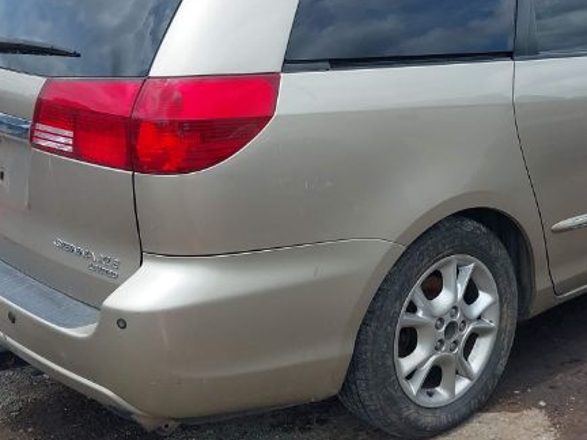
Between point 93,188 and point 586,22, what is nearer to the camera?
point 93,188

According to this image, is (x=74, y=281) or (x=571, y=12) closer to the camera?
(x=74, y=281)

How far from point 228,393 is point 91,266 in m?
0.52

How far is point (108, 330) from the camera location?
8.42 ft

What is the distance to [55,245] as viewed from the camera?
280 cm

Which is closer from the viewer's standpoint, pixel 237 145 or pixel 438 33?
pixel 237 145

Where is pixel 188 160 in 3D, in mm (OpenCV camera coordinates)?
(-267, -152, 2437)

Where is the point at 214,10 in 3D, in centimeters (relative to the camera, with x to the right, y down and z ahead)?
(-21, -56, 249)

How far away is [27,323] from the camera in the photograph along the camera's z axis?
9.27ft

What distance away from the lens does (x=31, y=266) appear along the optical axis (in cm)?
294

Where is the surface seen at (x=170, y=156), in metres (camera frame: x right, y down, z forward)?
(-0.31, -0.16, 2.43)

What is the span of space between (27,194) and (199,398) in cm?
79

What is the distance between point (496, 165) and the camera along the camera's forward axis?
3000mm

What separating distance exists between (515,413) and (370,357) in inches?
31.3

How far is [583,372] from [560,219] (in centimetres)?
73

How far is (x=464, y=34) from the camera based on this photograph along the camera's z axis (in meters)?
2.97

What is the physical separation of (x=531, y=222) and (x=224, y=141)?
127cm

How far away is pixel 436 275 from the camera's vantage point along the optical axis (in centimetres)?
307

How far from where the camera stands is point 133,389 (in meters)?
2.60

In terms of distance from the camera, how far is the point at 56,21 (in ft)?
9.15

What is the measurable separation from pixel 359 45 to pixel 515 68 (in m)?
0.66
